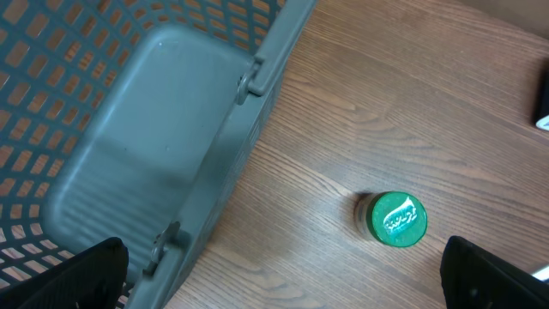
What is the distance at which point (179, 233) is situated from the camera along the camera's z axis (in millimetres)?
144

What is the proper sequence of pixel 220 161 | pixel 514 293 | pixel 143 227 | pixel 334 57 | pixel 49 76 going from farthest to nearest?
pixel 334 57, pixel 143 227, pixel 49 76, pixel 220 161, pixel 514 293

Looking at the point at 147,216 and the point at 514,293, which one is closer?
the point at 514,293

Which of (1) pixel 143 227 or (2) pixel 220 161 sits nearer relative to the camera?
(2) pixel 220 161

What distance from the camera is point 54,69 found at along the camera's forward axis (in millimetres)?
331

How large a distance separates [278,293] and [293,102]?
0.28m

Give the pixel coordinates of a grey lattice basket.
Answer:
(129, 129)

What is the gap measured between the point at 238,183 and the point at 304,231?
0.12 m

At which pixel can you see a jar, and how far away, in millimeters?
(395, 218), 325 millimeters

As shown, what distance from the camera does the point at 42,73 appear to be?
316 millimetres

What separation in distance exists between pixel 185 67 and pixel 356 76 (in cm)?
27.5

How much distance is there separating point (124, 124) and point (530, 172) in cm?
62.2

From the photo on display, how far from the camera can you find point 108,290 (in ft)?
0.28

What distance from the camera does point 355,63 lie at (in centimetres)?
45.3

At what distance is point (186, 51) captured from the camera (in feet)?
1.48

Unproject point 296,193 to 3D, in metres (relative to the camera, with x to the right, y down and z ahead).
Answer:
(0.031, 0.057, 0.417)

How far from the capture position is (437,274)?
1.288 ft

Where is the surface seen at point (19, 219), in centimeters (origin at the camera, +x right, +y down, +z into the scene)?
(-33.3, 8.3, 35.9)

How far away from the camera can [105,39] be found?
0.38 metres
